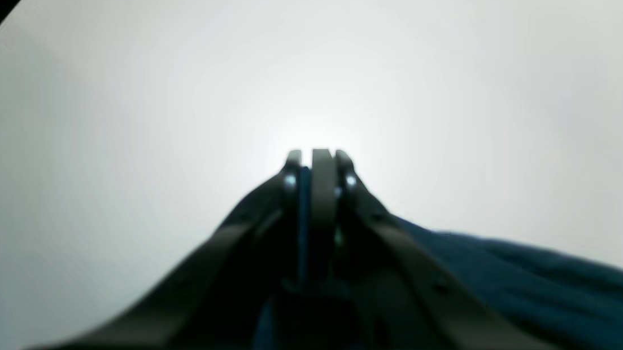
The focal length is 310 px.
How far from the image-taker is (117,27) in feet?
0.958

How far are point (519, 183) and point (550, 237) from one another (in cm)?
4.2

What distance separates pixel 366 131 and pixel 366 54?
8.6cm

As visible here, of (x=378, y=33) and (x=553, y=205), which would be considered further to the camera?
(x=378, y=33)

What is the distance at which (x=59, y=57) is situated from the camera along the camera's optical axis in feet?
0.895

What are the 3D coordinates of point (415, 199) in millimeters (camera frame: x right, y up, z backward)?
(74, -17, -216)

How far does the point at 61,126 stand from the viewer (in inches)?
9.39

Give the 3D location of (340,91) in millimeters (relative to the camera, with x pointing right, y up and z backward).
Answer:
(24, 70, -261)

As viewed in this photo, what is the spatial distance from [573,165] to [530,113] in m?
0.053

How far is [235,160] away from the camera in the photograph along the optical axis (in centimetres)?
22.7

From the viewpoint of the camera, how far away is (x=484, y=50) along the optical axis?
287 millimetres

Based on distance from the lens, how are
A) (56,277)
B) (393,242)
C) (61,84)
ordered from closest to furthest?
(393,242) → (56,277) → (61,84)

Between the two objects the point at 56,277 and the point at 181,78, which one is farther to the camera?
the point at 181,78

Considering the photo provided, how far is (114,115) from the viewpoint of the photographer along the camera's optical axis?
24.4 cm

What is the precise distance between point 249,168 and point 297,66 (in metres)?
0.109

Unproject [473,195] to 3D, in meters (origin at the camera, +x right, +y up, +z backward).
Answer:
(0.115, -0.015, -0.218)

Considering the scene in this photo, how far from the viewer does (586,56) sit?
0.288m

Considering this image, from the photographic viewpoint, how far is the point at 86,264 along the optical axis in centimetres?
19.0

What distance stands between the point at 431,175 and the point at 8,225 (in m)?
0.294

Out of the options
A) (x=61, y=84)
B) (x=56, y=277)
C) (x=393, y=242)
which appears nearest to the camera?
(x=393, y=242)

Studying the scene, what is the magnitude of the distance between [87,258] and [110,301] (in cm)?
3.4

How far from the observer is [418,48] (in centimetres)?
28.7

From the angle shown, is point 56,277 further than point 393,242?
Yes
